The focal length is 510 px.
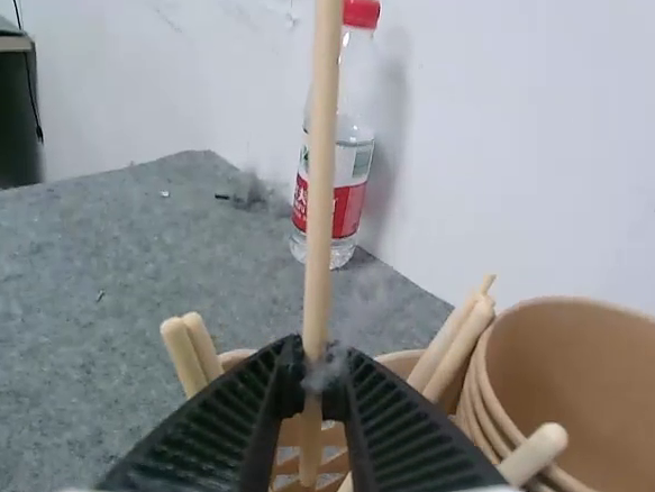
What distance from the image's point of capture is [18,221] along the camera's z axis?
0.505 m

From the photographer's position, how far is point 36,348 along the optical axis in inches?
14.93

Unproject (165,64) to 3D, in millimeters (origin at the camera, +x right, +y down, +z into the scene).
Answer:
(-227, -255, 721)

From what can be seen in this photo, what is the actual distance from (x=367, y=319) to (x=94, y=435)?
0.776 feet

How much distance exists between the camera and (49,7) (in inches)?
36.85

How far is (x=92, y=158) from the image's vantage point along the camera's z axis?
0.993 m

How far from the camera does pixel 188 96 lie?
0.703 metres

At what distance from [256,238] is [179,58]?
1.048 feet

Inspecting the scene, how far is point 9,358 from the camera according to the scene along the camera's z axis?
36.7cm

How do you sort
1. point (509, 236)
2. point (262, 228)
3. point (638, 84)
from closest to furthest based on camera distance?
point (638, 84) → point (509, 236) → point (262, 228)

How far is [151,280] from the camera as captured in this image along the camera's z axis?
1.503 feet

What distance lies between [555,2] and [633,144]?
0.112m

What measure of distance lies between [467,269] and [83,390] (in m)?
0.332

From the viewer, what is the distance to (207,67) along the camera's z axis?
65.5cm

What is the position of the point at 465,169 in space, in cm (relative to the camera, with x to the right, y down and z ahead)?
(12.0, -6.7, 44.3)

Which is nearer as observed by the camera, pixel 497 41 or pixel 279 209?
pixel 497 41

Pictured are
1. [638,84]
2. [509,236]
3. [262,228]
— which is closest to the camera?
[638,84]

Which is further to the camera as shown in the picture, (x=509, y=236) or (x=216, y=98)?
(x=216, y=98)

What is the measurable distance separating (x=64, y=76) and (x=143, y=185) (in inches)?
21.33

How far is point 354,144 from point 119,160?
1.982 ft

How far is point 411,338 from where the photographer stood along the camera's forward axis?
1.482ft

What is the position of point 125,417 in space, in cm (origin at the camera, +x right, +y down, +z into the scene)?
(-13.4, 11.4, 34.2)

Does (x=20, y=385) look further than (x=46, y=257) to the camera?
No
